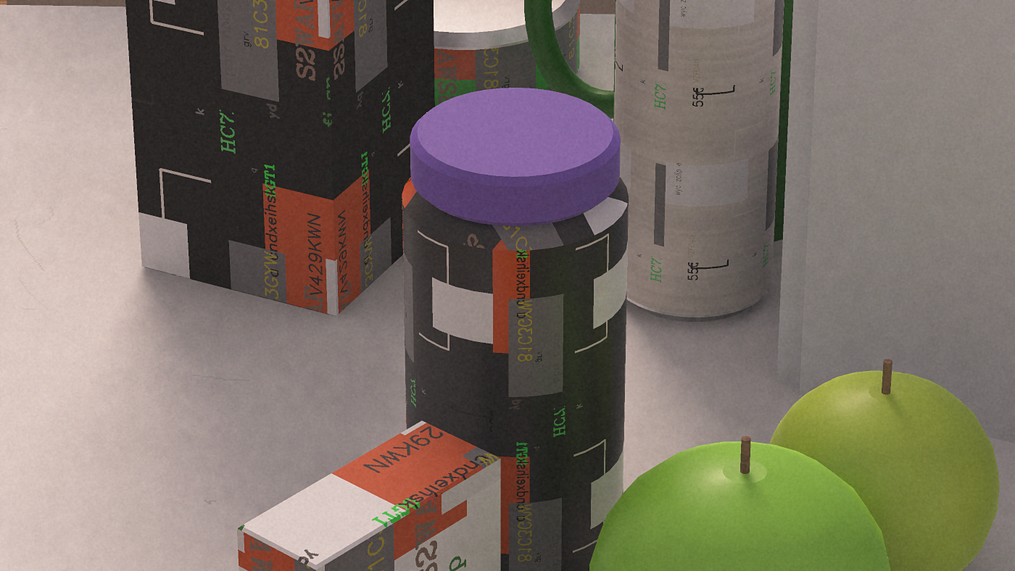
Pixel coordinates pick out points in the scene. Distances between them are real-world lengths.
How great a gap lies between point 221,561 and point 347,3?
190 millimetres

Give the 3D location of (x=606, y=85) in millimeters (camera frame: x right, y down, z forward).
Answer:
(37, -74, 1263)

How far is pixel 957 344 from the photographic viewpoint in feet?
3.41

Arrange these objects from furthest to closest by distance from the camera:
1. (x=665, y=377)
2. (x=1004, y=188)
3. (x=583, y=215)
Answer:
(x=665, y=377) → (x=1004, y=188) → (x=583, y=215)

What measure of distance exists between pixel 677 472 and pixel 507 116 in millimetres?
112

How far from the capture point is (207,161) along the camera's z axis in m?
1.11

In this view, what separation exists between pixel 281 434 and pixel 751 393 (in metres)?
0.15

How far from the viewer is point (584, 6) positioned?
4.914 ft

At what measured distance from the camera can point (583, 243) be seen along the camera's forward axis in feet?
3.01

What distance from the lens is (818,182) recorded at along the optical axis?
1.03 meters

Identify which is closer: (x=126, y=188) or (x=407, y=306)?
(x=407, y=306)

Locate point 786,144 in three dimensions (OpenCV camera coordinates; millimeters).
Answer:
(94, -47, 1142)

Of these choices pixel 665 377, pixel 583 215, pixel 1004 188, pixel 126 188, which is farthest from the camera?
pixel 126 188

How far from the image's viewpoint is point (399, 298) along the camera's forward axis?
1.12 metres

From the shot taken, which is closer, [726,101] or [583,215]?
[583,215]

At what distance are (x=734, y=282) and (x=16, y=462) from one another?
0.784 ft

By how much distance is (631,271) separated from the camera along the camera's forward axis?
1.11 metres

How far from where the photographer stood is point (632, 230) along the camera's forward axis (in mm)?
1101

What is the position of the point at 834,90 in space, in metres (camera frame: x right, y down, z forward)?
(0.098, -0.058, 1.017)

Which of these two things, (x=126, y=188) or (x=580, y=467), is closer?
(x=580, y=467)

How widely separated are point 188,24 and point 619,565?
28.3 centimetres

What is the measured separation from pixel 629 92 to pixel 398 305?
4.30 inches

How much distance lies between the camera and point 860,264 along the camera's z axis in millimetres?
1041
